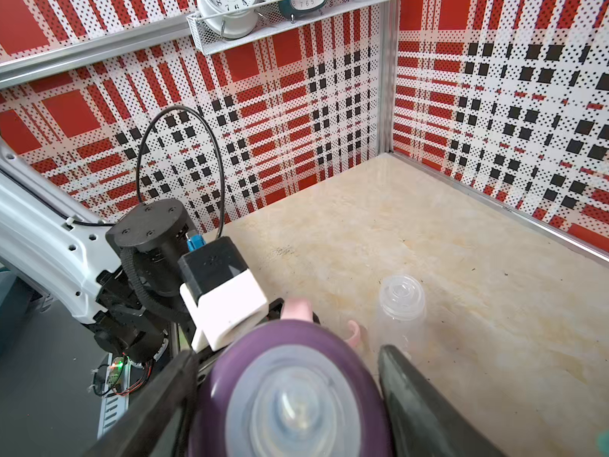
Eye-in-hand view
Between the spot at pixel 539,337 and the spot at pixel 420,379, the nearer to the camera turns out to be the spot at pixel 420,379.
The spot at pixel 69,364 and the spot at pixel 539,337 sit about 803 millimetres from each other.
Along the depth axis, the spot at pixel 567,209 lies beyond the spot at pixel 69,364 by 83 millimetres.
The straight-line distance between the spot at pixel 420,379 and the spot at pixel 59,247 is 320 millimetres.
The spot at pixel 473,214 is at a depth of 595 millimetres.
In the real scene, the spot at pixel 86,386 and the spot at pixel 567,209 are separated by 949 millimetres, point to point.
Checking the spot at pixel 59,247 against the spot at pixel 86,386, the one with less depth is the spot at pixel 59,247.
